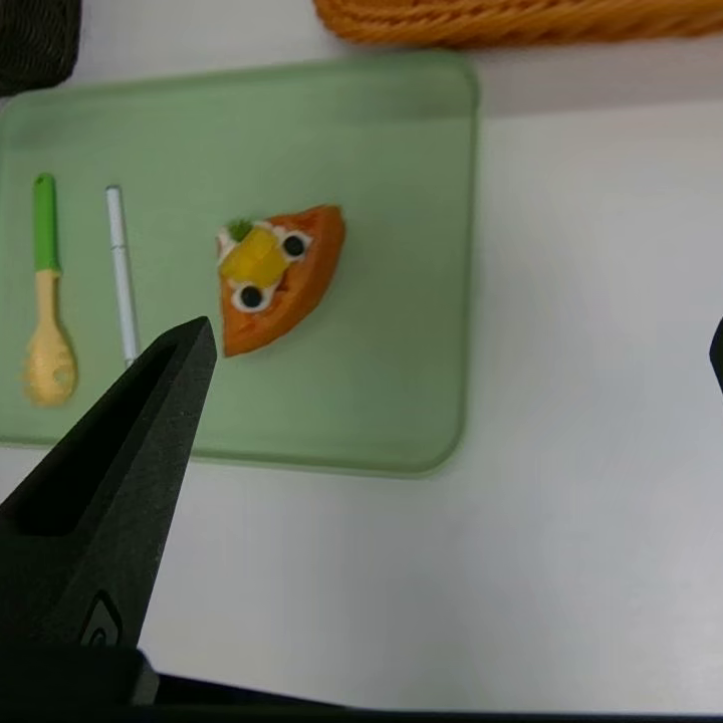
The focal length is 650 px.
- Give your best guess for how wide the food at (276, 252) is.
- 0.07 m.
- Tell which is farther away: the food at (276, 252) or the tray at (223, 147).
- The tray.
